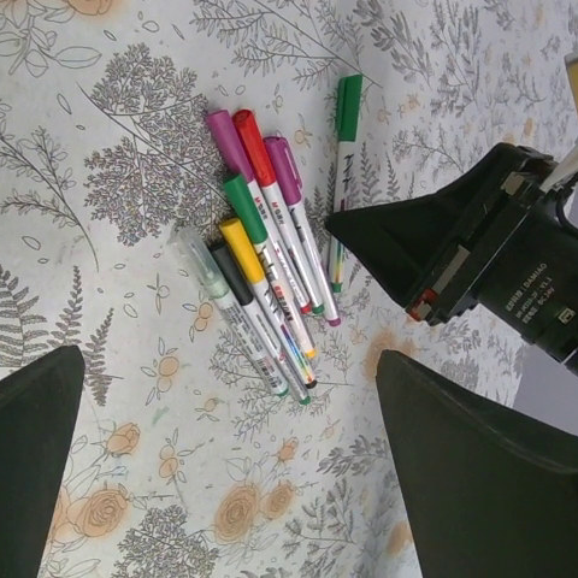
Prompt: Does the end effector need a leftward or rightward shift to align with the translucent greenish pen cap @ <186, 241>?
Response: Left, that's it.

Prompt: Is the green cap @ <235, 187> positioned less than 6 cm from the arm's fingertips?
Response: No

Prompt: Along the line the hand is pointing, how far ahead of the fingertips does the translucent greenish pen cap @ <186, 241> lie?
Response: Around 0.110 m forward.

